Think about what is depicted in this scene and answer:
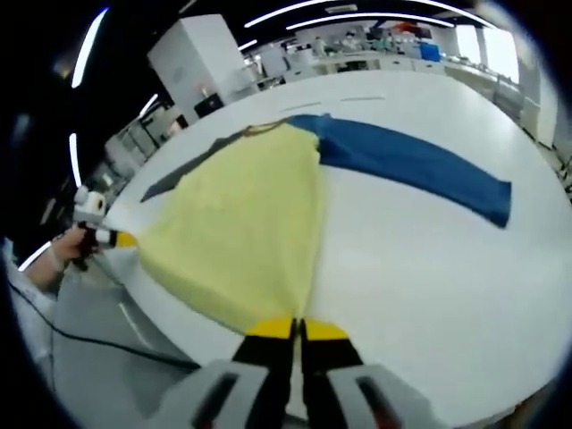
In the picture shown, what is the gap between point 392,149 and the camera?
8.54 inches

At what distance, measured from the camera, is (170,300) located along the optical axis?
0.614 feet

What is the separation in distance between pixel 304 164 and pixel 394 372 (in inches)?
9.67

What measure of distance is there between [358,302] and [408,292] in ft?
0.132

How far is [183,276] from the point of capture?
0.178 metres

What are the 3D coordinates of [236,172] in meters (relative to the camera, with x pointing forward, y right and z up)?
(0.297, -0.100, 0.098)

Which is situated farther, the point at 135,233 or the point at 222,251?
the point at 135,233

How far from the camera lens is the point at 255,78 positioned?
1898 mm

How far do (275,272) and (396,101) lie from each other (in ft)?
1.510

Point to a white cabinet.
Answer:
(193, 67)

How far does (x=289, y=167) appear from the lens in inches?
9.82

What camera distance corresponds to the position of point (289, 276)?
0.141m

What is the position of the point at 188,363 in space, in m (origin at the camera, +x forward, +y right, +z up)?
(0.131, -0.108, -0.136)

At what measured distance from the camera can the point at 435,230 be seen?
0.136 metres

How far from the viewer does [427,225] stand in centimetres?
14.2

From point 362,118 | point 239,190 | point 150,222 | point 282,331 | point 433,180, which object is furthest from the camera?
point 150,222

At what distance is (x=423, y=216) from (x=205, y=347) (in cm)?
24.4

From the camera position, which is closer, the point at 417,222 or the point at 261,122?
the point at 417,222
